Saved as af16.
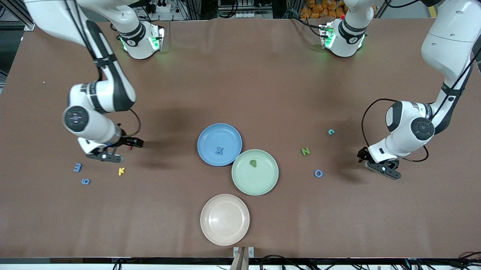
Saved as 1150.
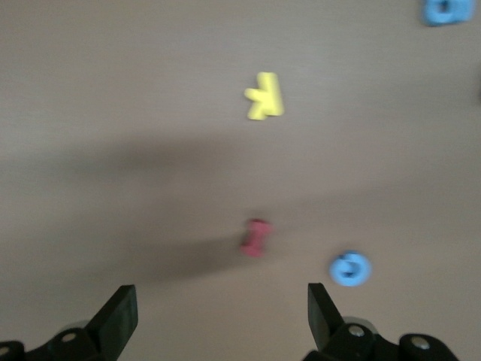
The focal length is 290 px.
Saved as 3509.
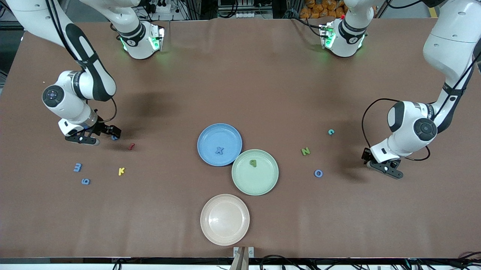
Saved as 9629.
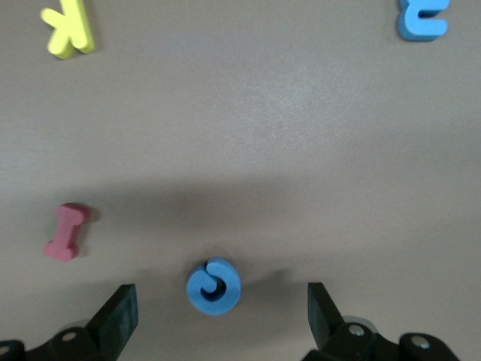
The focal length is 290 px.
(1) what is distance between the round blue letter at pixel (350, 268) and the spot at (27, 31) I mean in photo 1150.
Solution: Approx. 32.5 centimetres.
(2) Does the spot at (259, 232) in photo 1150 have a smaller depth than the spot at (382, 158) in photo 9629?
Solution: No.
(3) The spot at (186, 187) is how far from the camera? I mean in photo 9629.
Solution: Approx. 18.0 centimetres.
